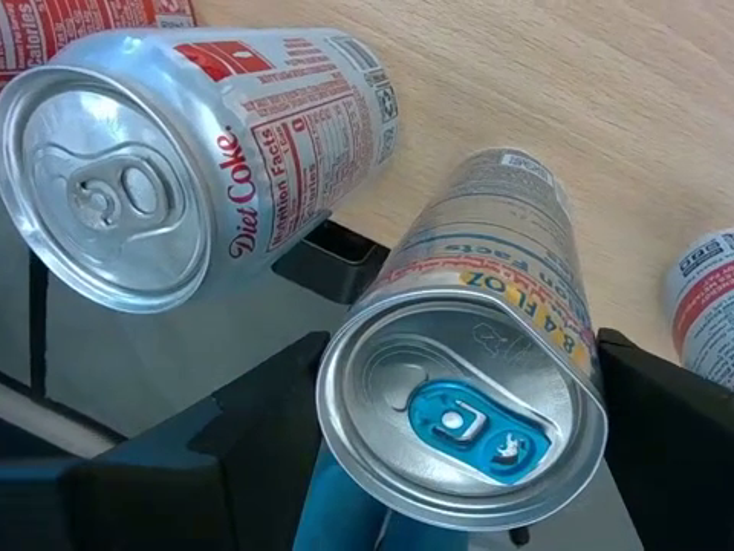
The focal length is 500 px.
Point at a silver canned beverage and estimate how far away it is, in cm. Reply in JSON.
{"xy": [188, 138], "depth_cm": 9.8}
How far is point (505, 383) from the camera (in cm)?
8.9
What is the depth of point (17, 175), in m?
0.109
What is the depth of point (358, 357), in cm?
9.2
